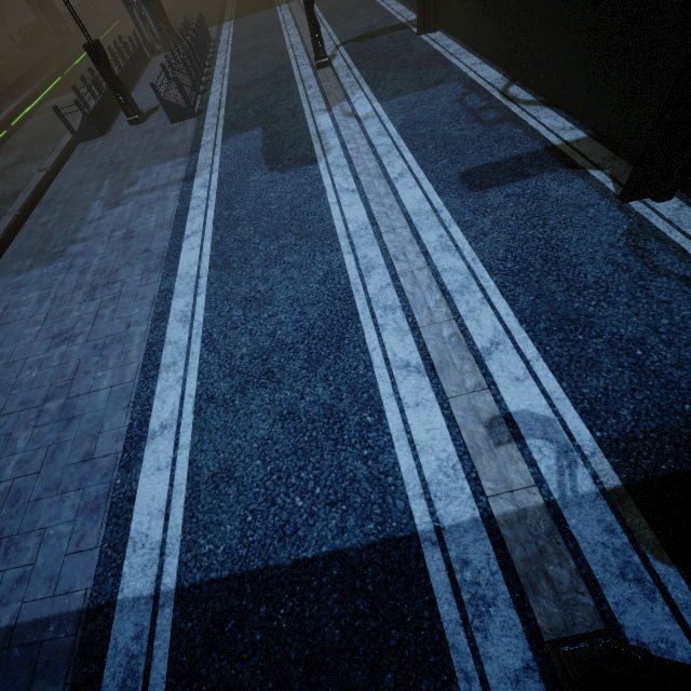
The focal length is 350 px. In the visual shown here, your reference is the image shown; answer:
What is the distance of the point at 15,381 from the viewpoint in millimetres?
6391

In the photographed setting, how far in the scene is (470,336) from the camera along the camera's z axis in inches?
202

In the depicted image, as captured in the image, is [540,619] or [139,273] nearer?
[540,619]

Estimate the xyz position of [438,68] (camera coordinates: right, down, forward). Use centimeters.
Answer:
(300, -890, 1111)

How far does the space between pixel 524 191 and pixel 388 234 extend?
9.18 feet

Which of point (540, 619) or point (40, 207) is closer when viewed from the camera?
point (540, 619)

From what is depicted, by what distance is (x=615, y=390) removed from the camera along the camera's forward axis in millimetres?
4250

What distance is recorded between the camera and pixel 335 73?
12727mm

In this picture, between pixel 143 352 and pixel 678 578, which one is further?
pixel 143 352

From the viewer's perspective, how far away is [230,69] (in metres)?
15.6

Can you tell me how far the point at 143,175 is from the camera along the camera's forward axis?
420 inches

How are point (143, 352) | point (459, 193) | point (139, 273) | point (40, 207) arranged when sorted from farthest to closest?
point (40, 207), point (139, 273), point (459, 193), point (143, 352)

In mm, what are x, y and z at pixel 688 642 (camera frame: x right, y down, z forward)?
(2909, 2524, 2932)

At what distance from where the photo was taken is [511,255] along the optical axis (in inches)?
231

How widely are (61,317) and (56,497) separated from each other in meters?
4.09

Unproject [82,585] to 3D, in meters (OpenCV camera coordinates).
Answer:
(-3.13, 2.86, 4.12)

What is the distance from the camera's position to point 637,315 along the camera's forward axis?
4773 mm

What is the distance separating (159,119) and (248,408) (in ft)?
46.3

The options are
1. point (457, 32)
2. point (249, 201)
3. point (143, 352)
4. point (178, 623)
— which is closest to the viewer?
point (178, 623)

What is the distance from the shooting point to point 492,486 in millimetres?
3879

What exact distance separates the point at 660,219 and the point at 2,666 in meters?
10.7

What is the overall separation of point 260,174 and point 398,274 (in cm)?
562

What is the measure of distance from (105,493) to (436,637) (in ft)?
14.7
